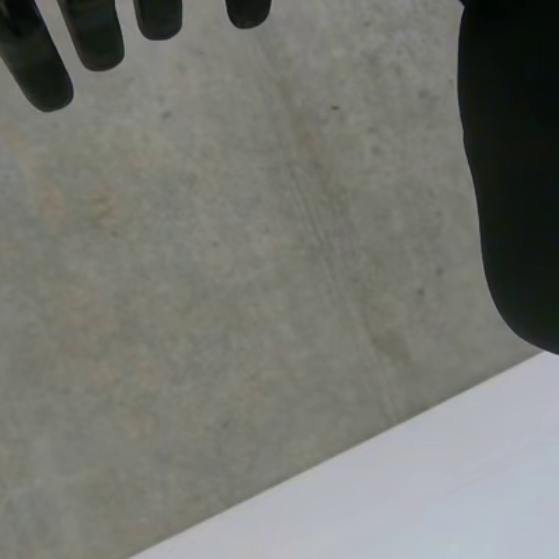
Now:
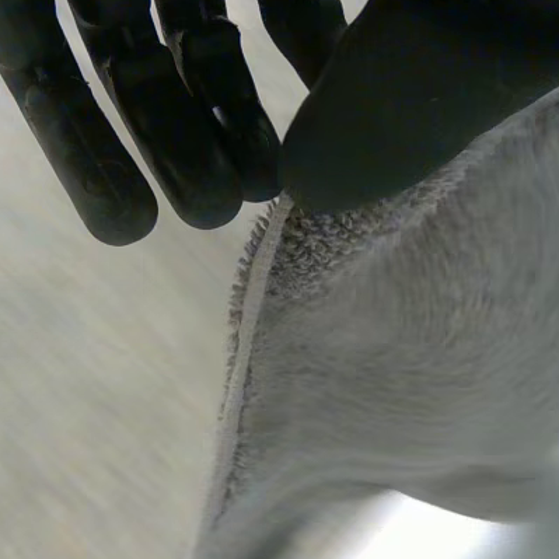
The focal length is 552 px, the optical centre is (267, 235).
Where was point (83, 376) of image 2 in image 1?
[187, 259]
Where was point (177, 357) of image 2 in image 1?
[262, 268]
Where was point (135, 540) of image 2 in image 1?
[193, 390]
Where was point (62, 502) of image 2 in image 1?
[149, 346]
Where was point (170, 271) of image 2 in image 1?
[277, 196]
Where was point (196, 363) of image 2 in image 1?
[276, 277]
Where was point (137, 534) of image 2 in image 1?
[196, 387]
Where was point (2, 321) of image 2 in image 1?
[137, 198]
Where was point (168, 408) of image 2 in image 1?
[244, 304]
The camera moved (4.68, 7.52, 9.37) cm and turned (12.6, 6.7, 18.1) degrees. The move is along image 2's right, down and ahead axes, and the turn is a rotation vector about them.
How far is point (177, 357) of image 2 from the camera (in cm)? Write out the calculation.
In image 1: (262, 268)
Lens distortion: small
With the camera's turn undone = (262, 268) rotated by (-12.6, -6.7, -18.1) degrees = (227, 403)
Parallax in x = 227 - 177 = 50 px
Pixels from centre = 227 - 267 = -40 px
Depth = (focal length * move right - pixels from centre * move ahead) / parallax = (552 * 4.68 - (-40) * 9.37) / 50 = (2583.36 - (-374.8)) / 50 = 2958.16 / 50 = 59.2 cm
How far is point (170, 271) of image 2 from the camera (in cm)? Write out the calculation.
In image 1: (277, 196)
Lens distortion: small
With the camera's turn undone = (277, 196) rotated by (-12.6, -6.7, -18.1) degrees = (219, 325)
Parallax in y = 325 - 271 = 54 px
Pixels from centre = 325 - 235 = 90 px
Depth = (focal length * move down - pixels from centre * move ahead) / parallax = (552 * 7.52 - 90 * 9.37) / 54 = (4151.04 - 843.3) / 54 = 3307.74 / 54 = 61.3 cm
